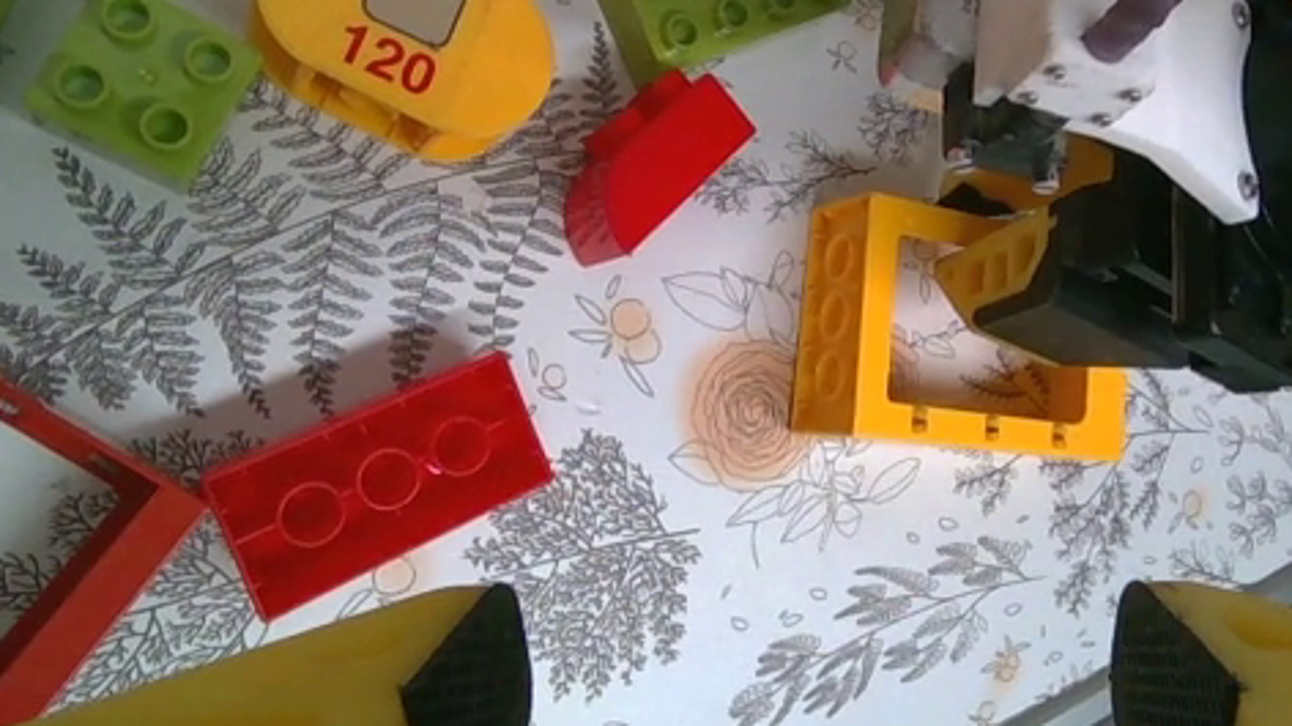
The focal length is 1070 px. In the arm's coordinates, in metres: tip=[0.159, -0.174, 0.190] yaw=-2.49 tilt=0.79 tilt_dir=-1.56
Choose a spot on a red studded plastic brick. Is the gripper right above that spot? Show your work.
Red studded plastic brick: at (318, 508)
Going straight down, the gripper lands at: (435, 507)
Error right in the image: about -0.023 m
Error up in the image: about 0.001 m
Image right, in the arm's axes = (cos(yaw), sin(yaw)) = (cos(-2.49), sin(-2.49)) = (-0.795, -0.606)
Image up, in the arm's axes = (-sin(yaw), cos(yaw)) = (0.606, -0.795)
Move = error right * image right + error up * image up = -0.023 * (-0.795, -0.606) + 0.001 * (0.606, -0.795) = (0.019, 0.013) m
Target = tip + move = (0.159, -0.174) + (0.019, 0.013) = (0.178, -0.161) m
Distance to move = sqrt(0.019^2 + 0.013^2) = 0.023 m
Lined up (within 0.02 m)? 0.023 >= 0.02, so no
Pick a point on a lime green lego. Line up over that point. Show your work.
Lime green lego: at (685, 1)
Going straight down, the gripper lands at: (435, 507)
Error right in the image: about 0.058 m
Error up in the image: about 0.123 m
Image right, in the arm's axes = (cos(yaw), sin(yaw)) = (cos(-2.49), sin(-2.49)) = (-0.795, -0.606)
Image up, in the arm's axes = (-sin(yaw), cos(yaw)) = (0.606, -0.795)
Move = error right * image right + error up * image up = 0.058 * (-0.795, -0.606) + 0.123 * (0.606, -0.795) = (0.028, -0.133) m
Target = tip + move = (0.159, -0.174) + (0.028, -0.133) = (0.187, -0.307) m
Distance to move = sqrt(0.028^2 + (-0.133)^2) = 0.136 m
Lined up to begin with (within 0.02 m)? 0.136 >= 0.02, so no
